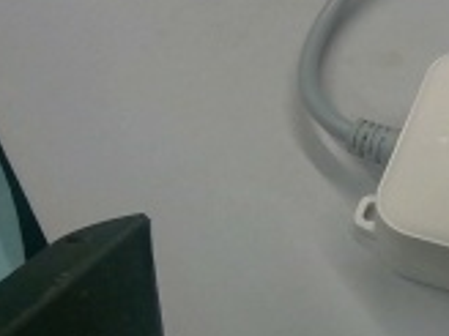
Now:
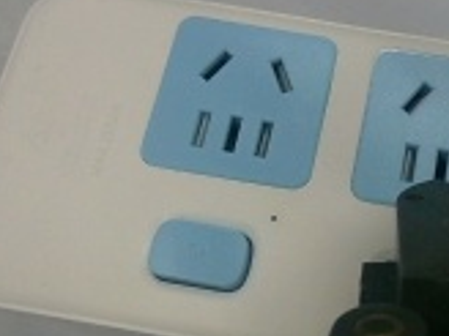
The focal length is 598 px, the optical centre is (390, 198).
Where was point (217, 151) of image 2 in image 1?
out of view
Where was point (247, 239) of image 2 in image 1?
out of view
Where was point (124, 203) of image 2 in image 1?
out of view
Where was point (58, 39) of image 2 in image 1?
out of view
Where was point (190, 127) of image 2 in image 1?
out of view
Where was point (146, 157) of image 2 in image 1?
out of view
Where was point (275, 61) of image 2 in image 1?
out of view
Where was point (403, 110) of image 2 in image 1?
out of view
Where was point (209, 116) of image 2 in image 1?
out of view
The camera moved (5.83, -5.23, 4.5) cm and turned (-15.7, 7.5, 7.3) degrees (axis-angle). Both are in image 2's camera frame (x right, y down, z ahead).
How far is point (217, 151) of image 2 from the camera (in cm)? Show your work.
Match in image 1: out of view, so can't triangulate
Depth ≈ 11.8 cm
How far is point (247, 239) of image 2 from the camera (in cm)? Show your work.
Match in image 1: out of view, so can't triangulate
Depth ≈ 11.3 cm
